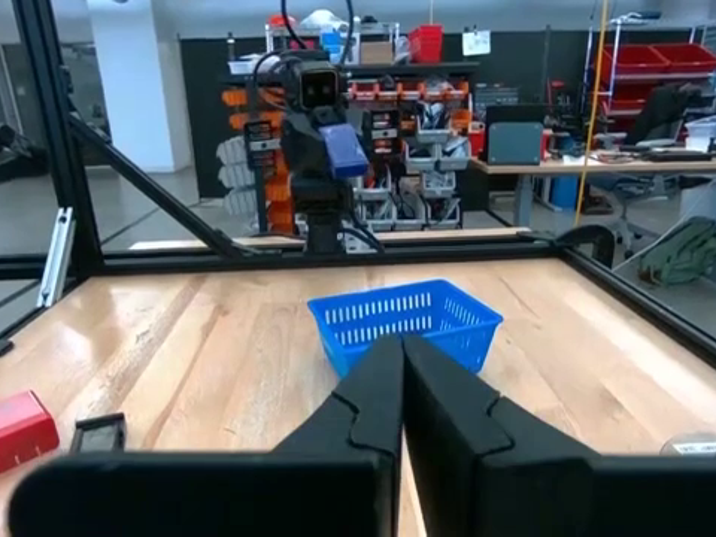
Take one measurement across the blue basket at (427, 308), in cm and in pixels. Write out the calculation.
Actual span ~ 15.4 cm
Opposite edges: (319, 330), (498, 324)
Apparent span = sqrt((498 - 319)**2 + (330 - 324)**2) = 179 px
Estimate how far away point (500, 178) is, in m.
3.31
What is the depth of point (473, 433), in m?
0.06
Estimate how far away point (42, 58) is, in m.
0.62
